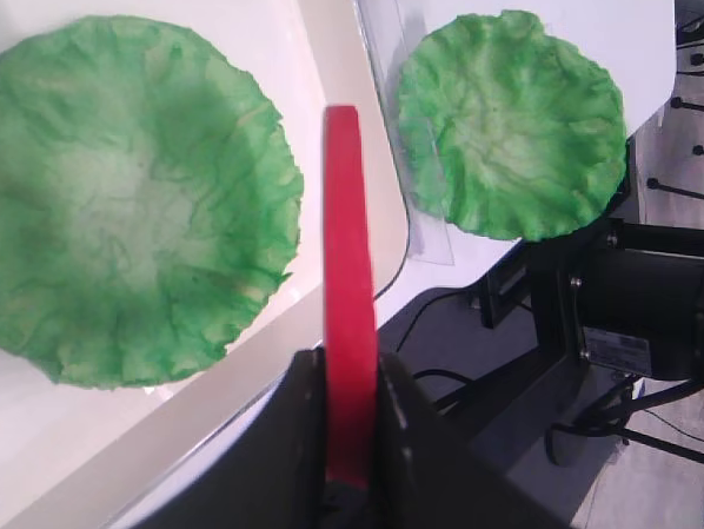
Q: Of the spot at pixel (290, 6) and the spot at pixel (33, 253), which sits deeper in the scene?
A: the spot at pixel (290, 6)
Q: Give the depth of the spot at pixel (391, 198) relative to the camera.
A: 0.28 m
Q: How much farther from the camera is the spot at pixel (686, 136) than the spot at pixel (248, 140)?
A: 3.27 m
